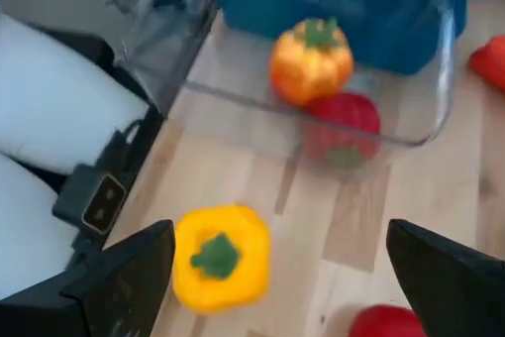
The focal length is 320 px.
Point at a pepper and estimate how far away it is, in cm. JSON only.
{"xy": [221, 255], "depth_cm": 21.1}
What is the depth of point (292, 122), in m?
0.246
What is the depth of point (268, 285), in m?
0.275
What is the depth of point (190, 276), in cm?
21.1
